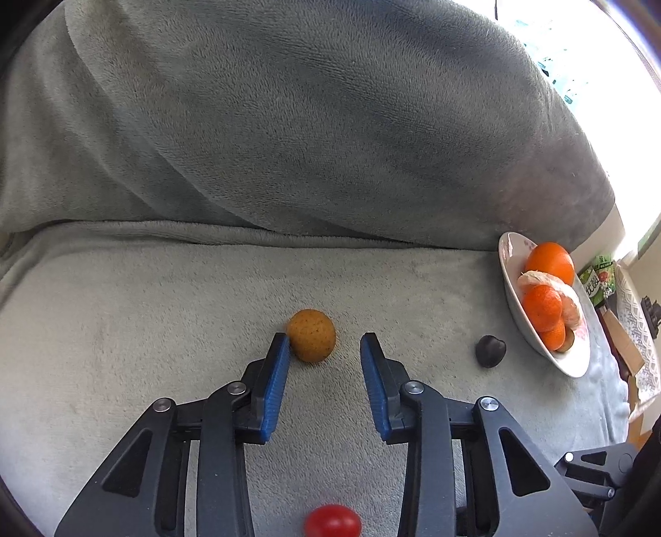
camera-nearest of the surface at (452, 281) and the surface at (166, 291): The surface at (166, 291).
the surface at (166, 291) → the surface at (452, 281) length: 21.3 cm.
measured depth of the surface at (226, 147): 10.8 cm.
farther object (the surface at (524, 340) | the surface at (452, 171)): The surface at (524, 340).
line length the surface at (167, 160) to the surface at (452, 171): 16.7 cm.
